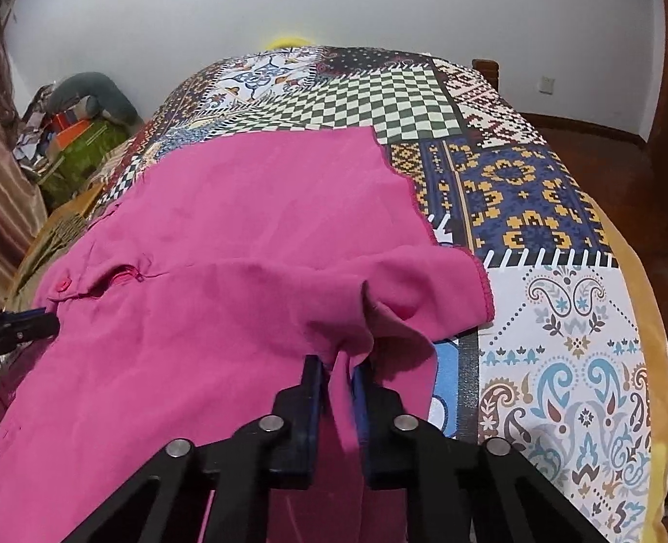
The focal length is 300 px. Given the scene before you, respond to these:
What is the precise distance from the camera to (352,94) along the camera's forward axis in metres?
0.332

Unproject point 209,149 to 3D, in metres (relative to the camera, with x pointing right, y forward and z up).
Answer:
(-0.120, 0.258, 0.121)

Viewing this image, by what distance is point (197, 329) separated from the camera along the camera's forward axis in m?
0.134

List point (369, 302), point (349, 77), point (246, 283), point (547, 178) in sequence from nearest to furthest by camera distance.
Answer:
point (369, 302)
point (246, 283)
point (547, 178)
point (349, 77)

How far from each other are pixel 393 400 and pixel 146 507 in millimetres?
77

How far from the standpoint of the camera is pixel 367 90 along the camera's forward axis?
0.327 m

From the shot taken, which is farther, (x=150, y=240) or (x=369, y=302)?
(x=150, y=240)

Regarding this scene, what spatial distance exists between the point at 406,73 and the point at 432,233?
31.5cm

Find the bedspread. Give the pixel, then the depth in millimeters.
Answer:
[536,204], 151 millimeters

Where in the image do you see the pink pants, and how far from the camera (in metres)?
(244, 242), 0.169 metres

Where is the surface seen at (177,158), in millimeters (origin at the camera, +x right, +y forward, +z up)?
(-158, 261, 117)

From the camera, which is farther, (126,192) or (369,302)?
(126,192)

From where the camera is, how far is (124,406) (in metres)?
0.110

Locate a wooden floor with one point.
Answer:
(633,165)

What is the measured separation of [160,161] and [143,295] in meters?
0.198

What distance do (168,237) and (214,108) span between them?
0.368m

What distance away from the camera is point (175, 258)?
0.162m

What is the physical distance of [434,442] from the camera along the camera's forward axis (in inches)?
2.55

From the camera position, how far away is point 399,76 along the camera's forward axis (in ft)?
1.096

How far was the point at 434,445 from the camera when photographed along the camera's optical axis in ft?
0.209
